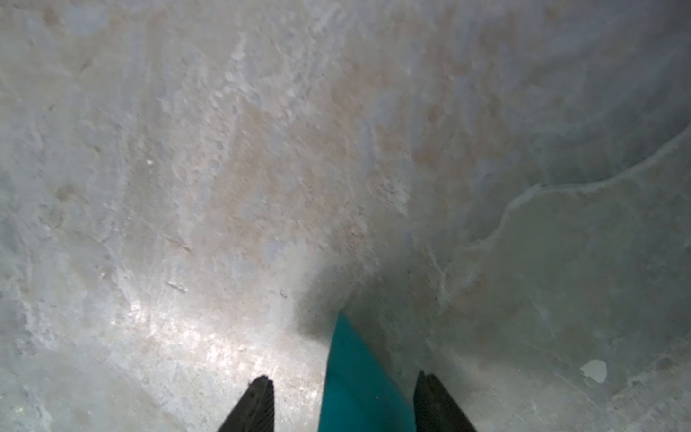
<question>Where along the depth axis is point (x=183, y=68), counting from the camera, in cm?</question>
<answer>10.2 centimeters, roughly.</answer>
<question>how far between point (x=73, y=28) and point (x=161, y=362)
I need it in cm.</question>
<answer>roughly 10.8 centimeters</answer>
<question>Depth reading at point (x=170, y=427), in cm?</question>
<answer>It's 11.7 centimeters away.</answer>
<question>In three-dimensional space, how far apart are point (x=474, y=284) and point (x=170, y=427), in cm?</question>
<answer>Looks like 12.3 centimeters.</answer>
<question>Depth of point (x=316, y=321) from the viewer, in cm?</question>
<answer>That's 11.0 centimeters.</answer>
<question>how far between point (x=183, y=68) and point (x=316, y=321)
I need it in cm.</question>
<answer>~8.8 centimeters</answer>
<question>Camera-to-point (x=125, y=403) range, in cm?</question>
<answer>Close to 11.7 centimeters.</answer>
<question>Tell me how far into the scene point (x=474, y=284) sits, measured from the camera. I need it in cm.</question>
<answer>It's 10.6 centimeters away.</answer>
